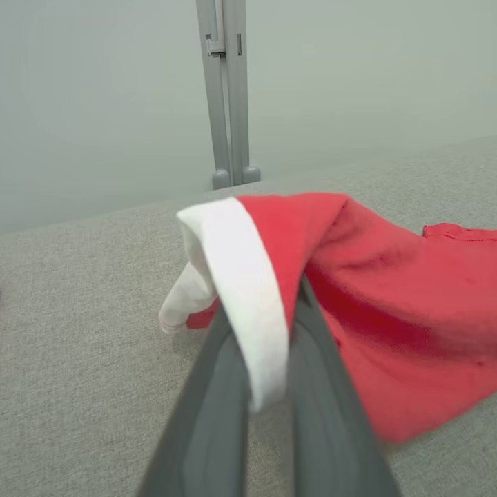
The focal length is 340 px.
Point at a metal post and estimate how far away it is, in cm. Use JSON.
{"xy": [235, 90], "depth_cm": 64.4}
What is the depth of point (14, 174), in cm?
60.2
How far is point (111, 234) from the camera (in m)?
0.37
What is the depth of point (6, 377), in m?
0.24
